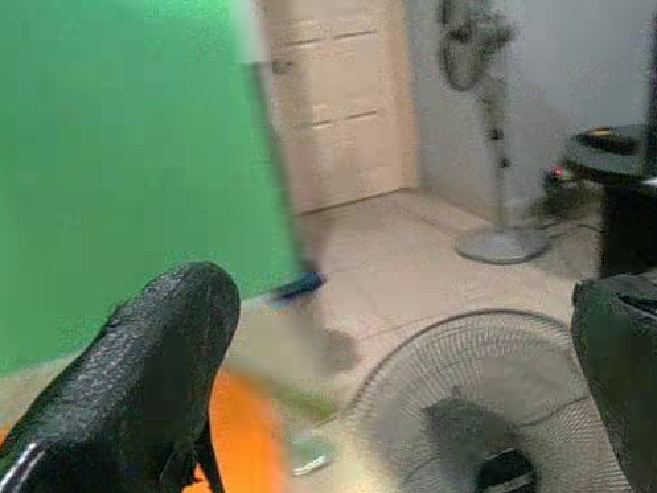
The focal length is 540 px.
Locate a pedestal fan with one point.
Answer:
(475, 52)

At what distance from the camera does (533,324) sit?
70.9 centimetres

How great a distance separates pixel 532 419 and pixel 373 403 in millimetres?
234

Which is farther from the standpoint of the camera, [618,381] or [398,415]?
[398,415]

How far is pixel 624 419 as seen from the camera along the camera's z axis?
3.11 inches

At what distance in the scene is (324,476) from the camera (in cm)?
27.4

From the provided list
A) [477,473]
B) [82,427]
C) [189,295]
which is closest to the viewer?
[82,427]

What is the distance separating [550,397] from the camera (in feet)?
2.468

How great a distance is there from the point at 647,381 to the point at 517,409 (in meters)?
0.771

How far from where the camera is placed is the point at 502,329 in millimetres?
750

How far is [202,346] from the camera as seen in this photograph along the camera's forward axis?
8.5 cm

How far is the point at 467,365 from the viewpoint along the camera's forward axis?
0.786m

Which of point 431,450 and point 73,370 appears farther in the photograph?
point 431,450

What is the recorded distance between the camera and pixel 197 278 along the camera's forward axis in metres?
0.085

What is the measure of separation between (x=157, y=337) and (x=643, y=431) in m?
0.069

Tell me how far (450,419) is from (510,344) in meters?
0.147

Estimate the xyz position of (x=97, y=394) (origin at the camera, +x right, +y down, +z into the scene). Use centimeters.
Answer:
(-2.7, 1.7, 6.4)

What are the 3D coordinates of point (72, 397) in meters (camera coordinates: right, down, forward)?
(-0.030, 0.018, 0.064)
